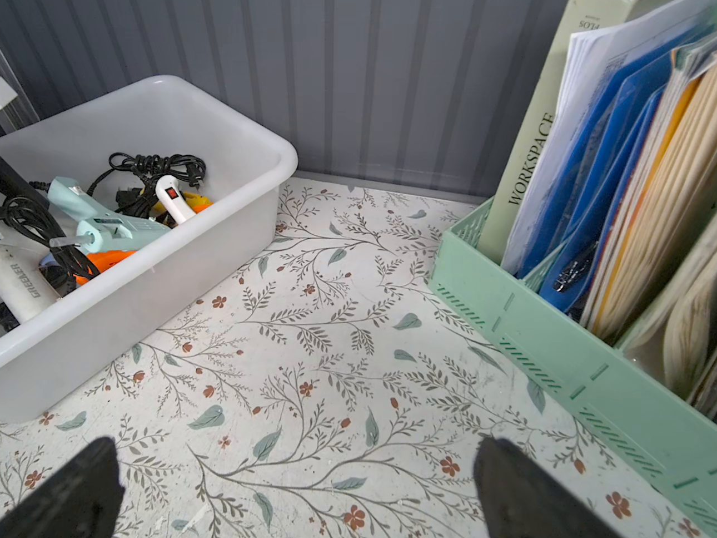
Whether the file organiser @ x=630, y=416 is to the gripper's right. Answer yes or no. Yes.
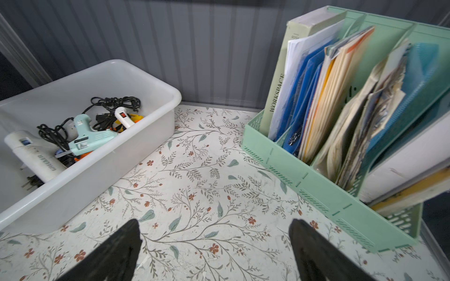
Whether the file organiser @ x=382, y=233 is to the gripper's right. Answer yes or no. Yes.
